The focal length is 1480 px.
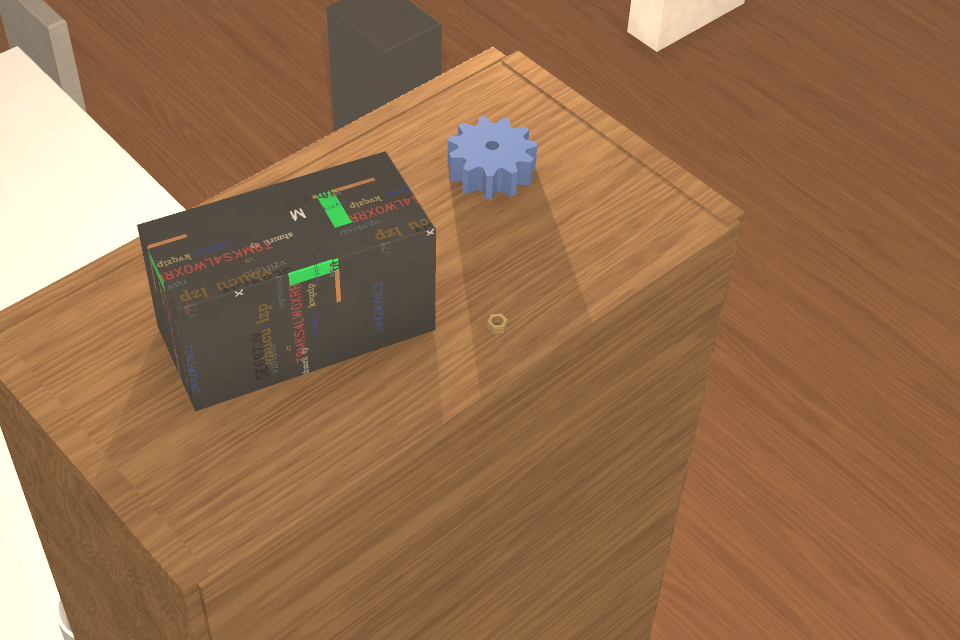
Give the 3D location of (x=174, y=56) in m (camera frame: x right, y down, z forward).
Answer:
(-0.680, -0.586, 3.301)

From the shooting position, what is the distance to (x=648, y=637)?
1.222 meters

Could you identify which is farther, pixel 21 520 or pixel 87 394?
pixel 21 520

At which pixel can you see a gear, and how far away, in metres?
(491,157), 0.859 metres

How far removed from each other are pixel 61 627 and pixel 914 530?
169.2 centimetres

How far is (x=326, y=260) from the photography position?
2.357 feet

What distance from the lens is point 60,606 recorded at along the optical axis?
1234mm

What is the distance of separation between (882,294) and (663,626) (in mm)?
882

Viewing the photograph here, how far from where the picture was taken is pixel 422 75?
2.906 metres

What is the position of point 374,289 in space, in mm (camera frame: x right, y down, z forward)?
(-53, -15, 748)

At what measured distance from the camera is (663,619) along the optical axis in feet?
7.828

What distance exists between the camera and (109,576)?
0.800 meters

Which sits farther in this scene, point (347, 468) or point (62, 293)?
point (62, 293)

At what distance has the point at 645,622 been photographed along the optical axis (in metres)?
1.181

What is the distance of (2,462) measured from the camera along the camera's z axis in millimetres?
1446

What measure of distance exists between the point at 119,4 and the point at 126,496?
2.900 meters

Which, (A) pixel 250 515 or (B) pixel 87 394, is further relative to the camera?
(B) pixel 87 394

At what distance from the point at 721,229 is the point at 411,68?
2.084 metres

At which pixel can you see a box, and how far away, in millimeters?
(291, 278), 715 millimeters
